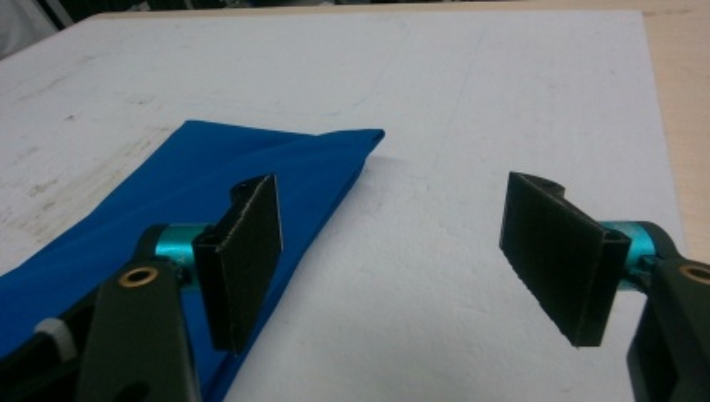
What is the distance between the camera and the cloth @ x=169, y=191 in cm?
24.2
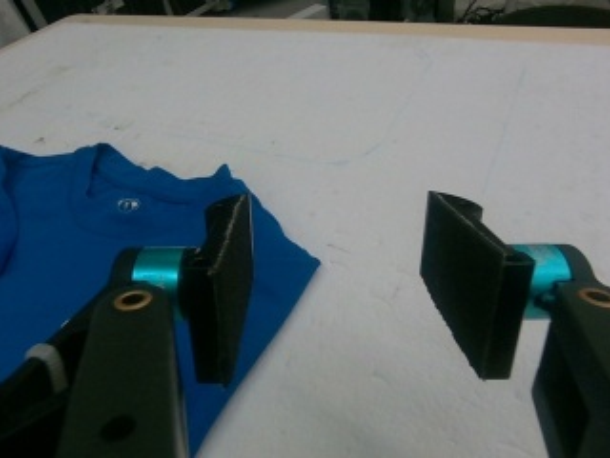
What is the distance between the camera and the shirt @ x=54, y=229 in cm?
26.8
